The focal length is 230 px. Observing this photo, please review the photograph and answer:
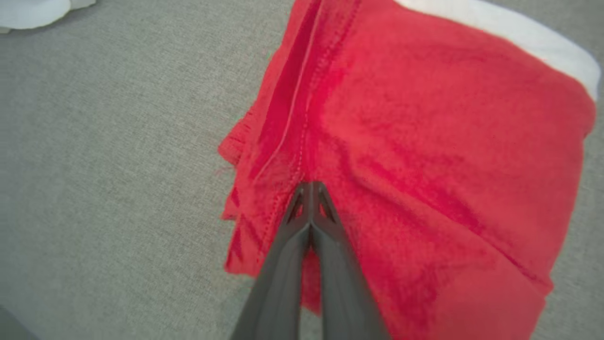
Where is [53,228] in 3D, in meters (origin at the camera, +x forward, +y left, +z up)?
(0.154, 0.174, -0.042)

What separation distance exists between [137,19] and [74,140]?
0.102 metres

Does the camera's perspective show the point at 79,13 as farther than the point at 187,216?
Yes

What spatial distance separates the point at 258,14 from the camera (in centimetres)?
16.5

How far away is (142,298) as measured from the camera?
14.1 centimetres

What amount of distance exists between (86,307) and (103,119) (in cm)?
12.8

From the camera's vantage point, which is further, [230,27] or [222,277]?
[230,27]

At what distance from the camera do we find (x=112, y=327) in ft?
0.471

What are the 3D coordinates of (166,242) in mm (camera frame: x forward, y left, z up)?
(142, 83, -45)

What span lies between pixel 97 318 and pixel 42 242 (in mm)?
68

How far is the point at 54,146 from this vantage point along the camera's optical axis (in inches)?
6.35

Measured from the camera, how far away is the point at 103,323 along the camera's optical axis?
14.5 centimetres

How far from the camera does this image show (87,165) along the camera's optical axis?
6.13 inches

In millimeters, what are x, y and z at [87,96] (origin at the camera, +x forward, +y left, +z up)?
(164, 157, 53)

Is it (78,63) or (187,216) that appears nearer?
(187,216)

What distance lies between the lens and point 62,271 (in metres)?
0.151

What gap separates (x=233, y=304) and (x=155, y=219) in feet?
0.234

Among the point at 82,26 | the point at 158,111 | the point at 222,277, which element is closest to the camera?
the point at 222,277

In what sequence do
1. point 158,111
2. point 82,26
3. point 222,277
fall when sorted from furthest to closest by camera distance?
point 82,26, point 158,111, point 222,277

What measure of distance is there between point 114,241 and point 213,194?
0.074 m

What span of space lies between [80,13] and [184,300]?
0.781 ft

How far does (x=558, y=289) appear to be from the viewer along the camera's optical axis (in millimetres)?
115

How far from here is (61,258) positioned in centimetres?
15.2
